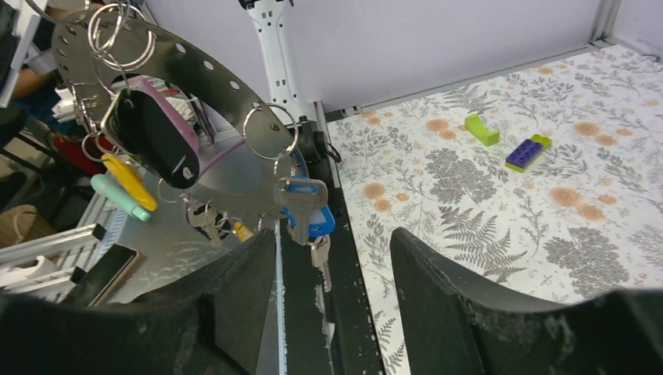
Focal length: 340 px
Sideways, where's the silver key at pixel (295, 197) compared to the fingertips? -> 22 mm to the left
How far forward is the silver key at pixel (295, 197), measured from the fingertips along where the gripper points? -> 42 mm
